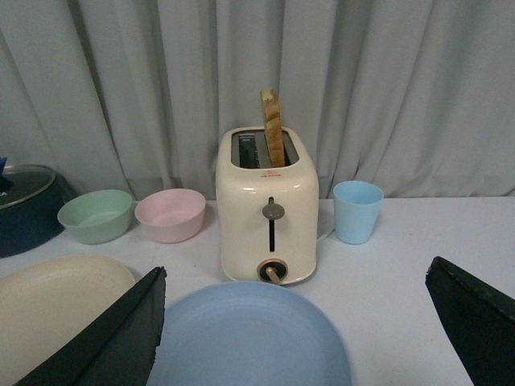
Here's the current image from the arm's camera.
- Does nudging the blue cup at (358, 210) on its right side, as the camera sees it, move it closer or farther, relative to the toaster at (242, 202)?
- closer
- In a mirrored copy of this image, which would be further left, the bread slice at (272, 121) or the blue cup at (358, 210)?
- the blue cup
